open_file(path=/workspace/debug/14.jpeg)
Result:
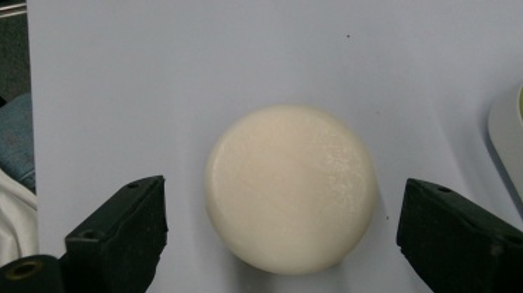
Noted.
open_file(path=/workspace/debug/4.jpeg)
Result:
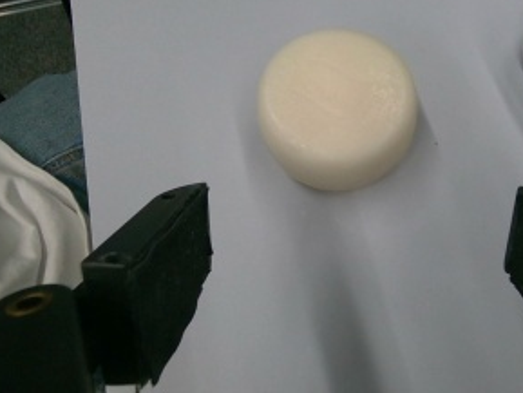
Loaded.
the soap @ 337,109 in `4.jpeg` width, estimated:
6.1 centimeters
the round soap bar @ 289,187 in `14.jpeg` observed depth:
10.9 centimeters
